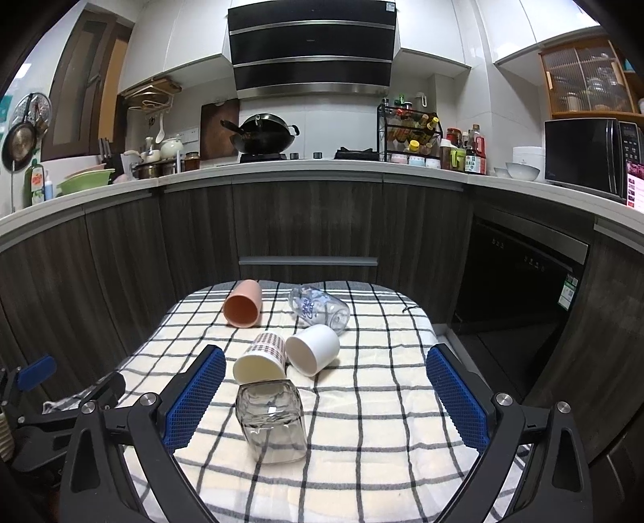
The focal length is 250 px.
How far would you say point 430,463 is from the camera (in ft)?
0.683

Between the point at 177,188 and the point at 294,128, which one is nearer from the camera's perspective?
the point at 177,188

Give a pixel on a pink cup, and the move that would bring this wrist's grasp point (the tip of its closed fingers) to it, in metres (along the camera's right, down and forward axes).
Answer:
(243,303), offset (-0.174, 0.022, 0.370)

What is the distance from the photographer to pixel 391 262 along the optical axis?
1.031 metres

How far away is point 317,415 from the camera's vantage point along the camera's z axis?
0.291 metres

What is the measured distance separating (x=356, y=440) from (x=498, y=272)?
2.589 ft

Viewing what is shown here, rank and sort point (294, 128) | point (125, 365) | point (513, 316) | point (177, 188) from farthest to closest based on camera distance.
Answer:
point (294, 128) → point (177, 188) → point (513, 316) → point (125, 365)

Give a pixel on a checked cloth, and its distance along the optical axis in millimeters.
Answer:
(374,406), 303 millimeters

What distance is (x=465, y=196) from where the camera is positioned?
0.903 metres

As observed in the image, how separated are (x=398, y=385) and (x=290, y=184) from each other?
0.808 metres

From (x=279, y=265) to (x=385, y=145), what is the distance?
0.841 meters

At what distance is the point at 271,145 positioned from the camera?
3.423 feet

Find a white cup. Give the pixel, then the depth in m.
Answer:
[313,348], 0.339 m

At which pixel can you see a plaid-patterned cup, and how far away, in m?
(262,359), 0.301 m

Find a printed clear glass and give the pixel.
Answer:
(320, 307)

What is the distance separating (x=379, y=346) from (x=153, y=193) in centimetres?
108.3

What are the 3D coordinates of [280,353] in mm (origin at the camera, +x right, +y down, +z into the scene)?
(-66, 113, 345)

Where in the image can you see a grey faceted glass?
(271, 420)

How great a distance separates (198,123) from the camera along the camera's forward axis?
123.0cm

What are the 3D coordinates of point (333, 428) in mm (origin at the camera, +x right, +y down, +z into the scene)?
(9, 193, 272)

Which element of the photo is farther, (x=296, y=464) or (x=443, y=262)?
(x=443, y=262)

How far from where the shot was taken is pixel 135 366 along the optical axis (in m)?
0.328

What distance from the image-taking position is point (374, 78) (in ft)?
3.441
